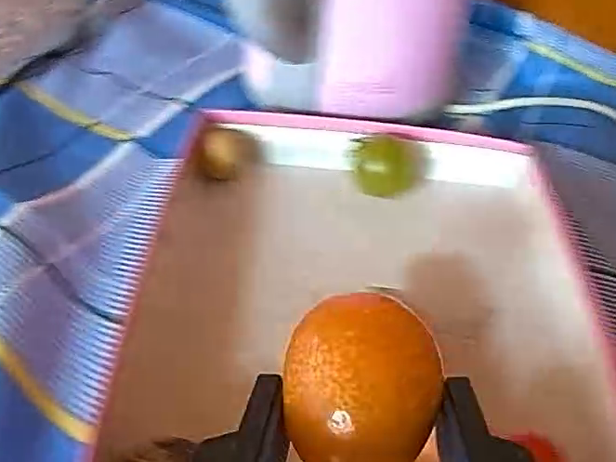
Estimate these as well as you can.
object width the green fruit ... 3.7cm
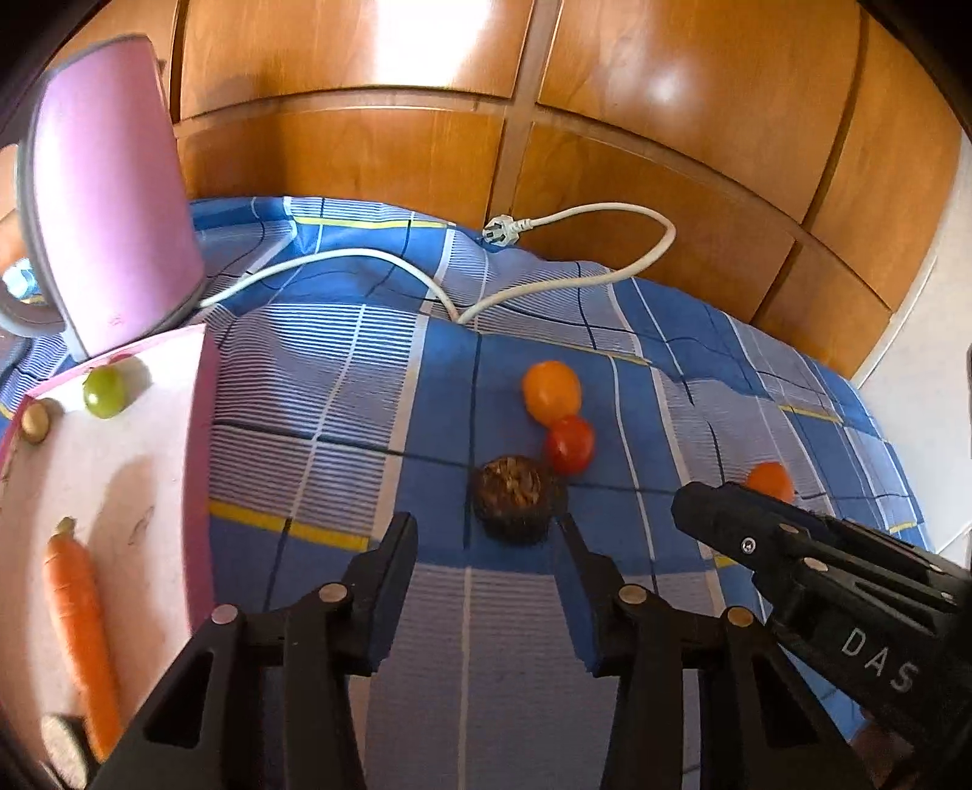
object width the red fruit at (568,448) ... 2.6cm
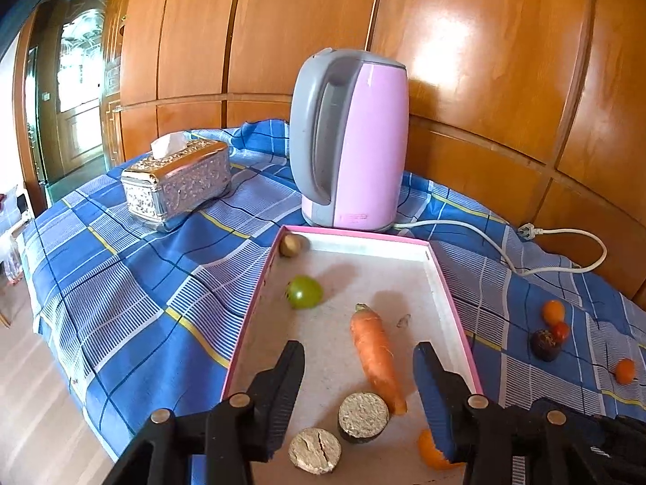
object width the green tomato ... 3.5cm
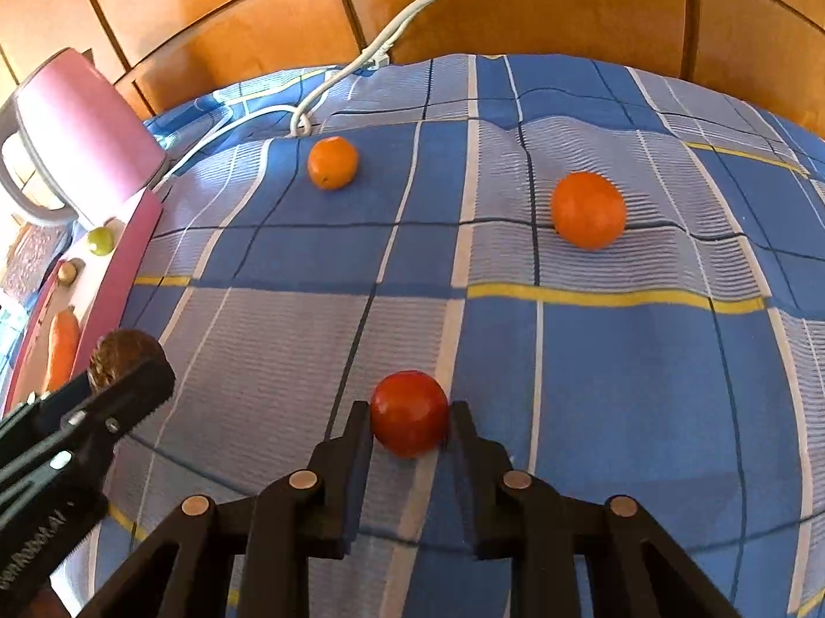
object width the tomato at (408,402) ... 2.5cm
